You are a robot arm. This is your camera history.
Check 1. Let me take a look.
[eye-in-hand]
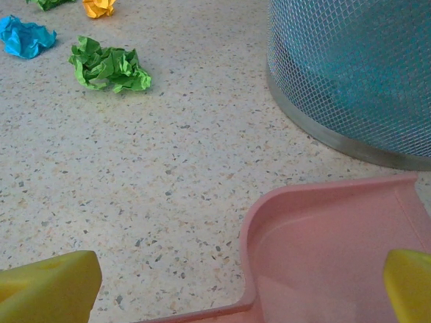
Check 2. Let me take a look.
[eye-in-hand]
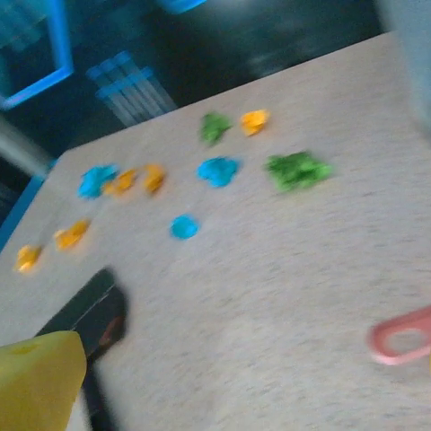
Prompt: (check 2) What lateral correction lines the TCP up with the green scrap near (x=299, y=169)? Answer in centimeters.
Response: About 5.0cm to the right.

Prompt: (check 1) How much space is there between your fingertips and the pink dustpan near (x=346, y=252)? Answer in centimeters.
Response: The fingertips are 10.1cm from the pink dustpan near (x=346, y=252).

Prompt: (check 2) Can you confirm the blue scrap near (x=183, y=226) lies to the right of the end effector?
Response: No

